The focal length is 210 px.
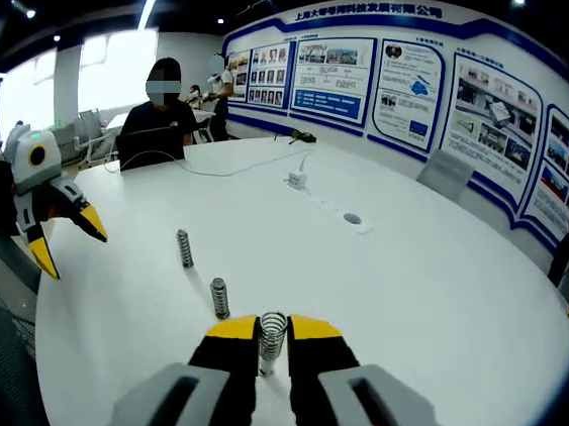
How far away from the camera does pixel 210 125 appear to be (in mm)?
2131

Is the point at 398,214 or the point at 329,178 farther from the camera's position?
the point at 329,178

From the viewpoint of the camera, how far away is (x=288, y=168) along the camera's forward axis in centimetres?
65.0

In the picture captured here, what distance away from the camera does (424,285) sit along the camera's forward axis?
281 mm

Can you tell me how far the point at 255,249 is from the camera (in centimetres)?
31.3

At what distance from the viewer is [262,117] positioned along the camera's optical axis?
3.234m

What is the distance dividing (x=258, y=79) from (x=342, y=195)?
3.369 metres

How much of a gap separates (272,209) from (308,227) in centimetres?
8.5

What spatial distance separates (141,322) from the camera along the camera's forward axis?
0.569 feet

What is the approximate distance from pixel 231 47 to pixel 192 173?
4415 millimetres

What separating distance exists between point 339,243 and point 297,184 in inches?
7.99

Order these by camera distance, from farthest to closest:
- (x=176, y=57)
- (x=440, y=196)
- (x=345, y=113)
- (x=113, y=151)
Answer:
(x=176, y=57) > (x=345, y=113) > (x=113, y=151) > (x=440, y=196)

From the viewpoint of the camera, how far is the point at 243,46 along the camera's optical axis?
3.068 metres

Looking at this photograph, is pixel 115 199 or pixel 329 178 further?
pixel 329 178

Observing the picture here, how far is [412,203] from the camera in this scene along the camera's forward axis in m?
0.566

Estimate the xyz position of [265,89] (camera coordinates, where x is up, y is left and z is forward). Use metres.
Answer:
(1.973, 0.284, 2.975)

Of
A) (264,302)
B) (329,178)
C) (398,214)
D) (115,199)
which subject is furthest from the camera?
(329,178)

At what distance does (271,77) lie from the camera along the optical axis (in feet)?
9.187

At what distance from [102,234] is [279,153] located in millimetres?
682

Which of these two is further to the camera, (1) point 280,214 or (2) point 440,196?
(2) point 440,196

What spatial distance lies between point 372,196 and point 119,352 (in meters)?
0.618

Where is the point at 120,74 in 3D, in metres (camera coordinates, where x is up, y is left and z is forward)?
(2.763, 3.142, 2.540)

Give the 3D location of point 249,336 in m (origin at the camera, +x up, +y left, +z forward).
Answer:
(-0.051, 0.014, 0.077)
